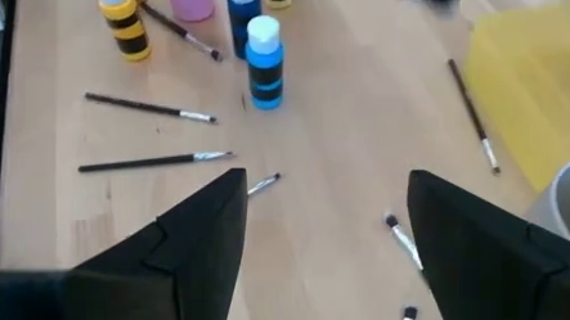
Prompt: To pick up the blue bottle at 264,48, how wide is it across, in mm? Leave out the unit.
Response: 31

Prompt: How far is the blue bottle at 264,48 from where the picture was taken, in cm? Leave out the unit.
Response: 36.0

